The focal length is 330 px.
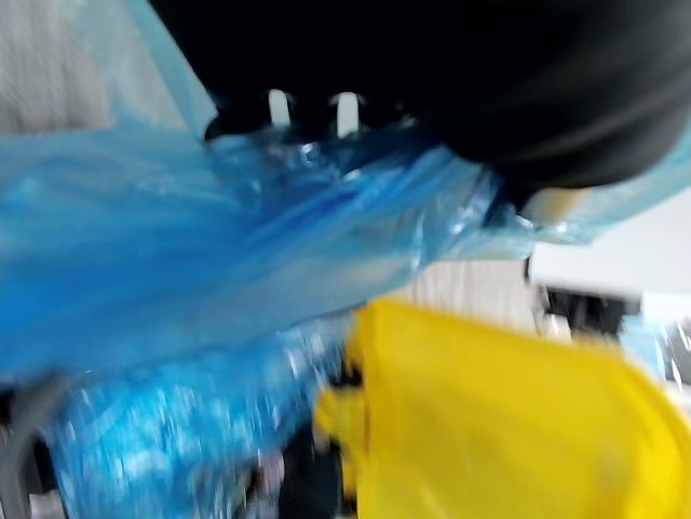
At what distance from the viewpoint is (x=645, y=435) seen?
7.75 inches

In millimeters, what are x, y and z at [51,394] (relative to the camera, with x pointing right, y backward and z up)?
(-151, -162, -62)

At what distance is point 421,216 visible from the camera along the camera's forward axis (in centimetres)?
10.5

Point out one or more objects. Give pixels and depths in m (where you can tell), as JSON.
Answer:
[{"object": "yellow lid", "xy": [486, 423]}, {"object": "bag", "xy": [217, 239], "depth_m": 0.131}]

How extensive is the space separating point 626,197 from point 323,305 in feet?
0.45

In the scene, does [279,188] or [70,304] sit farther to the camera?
[70,304]

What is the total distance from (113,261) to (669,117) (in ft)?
0.59

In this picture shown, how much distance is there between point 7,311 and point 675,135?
7.62 inches

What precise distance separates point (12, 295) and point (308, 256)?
0.355ft

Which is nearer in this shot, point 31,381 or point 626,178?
point 626,178

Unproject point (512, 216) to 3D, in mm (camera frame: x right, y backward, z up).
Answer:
(48, -102, 16)

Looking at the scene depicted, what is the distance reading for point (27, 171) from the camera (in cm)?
17.4

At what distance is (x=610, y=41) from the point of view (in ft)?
0.16

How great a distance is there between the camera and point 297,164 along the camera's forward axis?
98 mm

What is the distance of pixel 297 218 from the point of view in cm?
9.8

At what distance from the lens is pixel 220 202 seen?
119 mm

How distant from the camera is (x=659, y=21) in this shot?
45mm

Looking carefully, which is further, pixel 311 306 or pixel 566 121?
pixel 311 306
